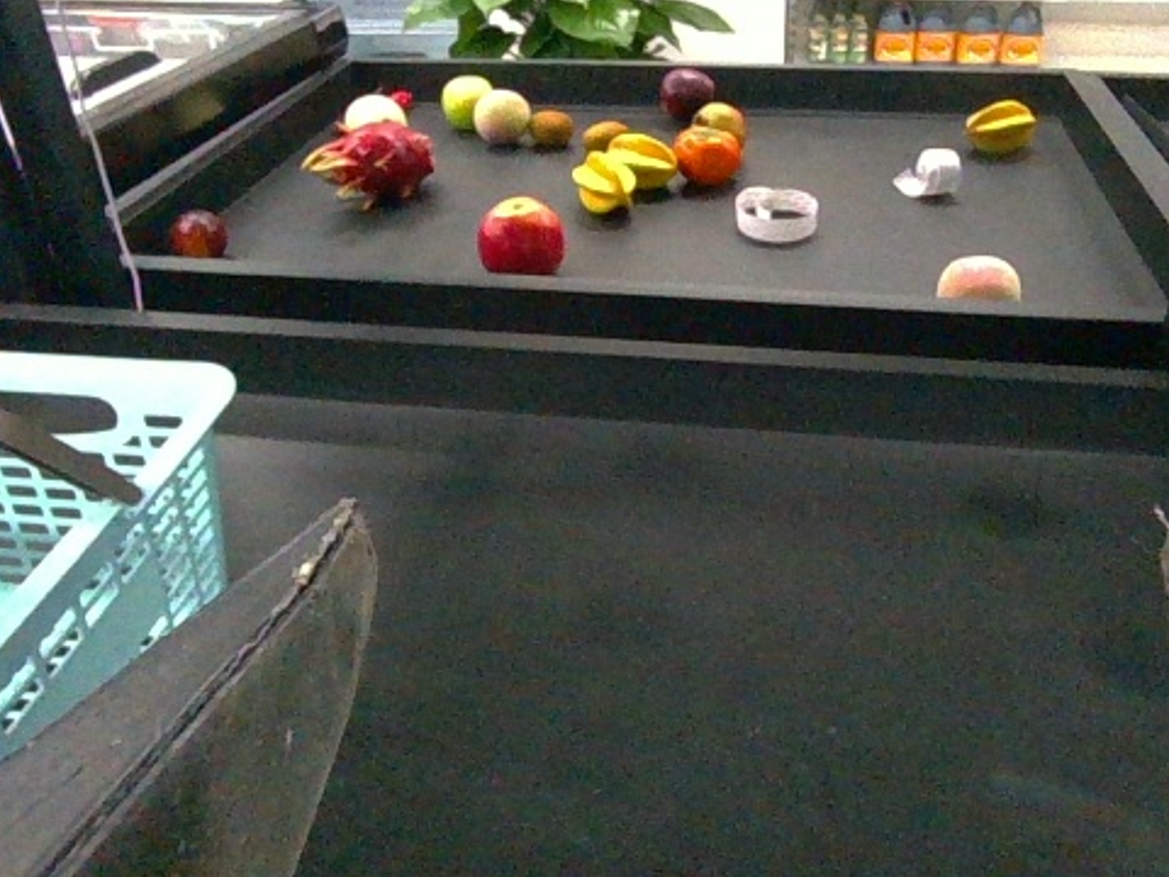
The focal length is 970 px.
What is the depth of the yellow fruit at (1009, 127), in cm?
132.8
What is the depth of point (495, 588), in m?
0.671
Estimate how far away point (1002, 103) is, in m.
1.335
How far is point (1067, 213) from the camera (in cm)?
114.9
